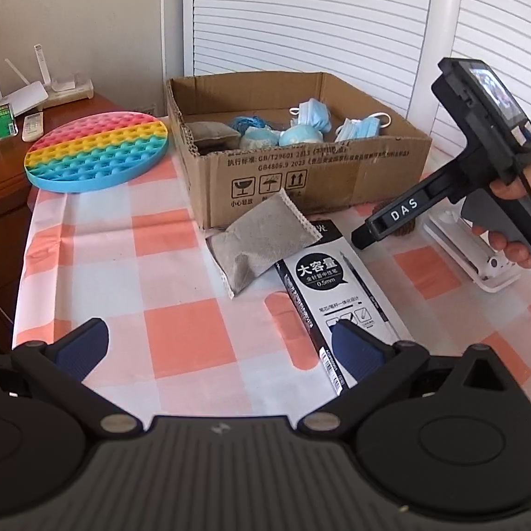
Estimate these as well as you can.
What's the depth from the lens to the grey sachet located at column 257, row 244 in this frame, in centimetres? Its depth is about 26.1cm.
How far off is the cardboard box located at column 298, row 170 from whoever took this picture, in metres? Roughly 0.290m.
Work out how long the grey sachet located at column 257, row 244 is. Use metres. 0.078m.
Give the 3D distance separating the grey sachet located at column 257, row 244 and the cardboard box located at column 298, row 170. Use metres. About 0.081m.
